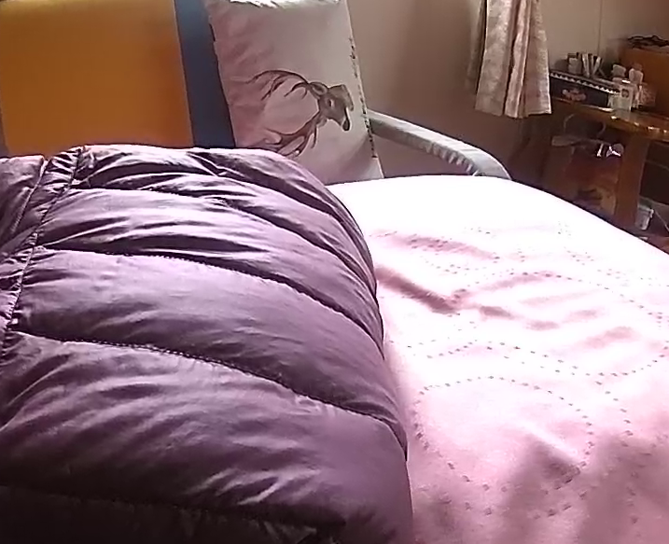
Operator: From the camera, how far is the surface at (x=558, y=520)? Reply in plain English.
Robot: The distance from the camera to the surface at (x=558, y=520) is 22.6 cm.
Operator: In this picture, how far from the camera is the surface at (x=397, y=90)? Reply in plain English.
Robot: The distance between the lens and the surface at (x=397, y=90) is 169.7 cm.
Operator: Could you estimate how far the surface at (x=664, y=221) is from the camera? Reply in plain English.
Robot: Relative to the camera, the surface at (x=664, y=221) sits at a depth of 193.3 cm.
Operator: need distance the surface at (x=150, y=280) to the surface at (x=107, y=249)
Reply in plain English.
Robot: Between the surface at (x=150, y=280) and the surface at (x=107, y=249), the distance is 3.1 cm.
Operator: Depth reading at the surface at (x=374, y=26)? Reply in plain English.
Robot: Along the camera's viewing axis, the surface at (x=374, y=26) is 162.1 cm out.
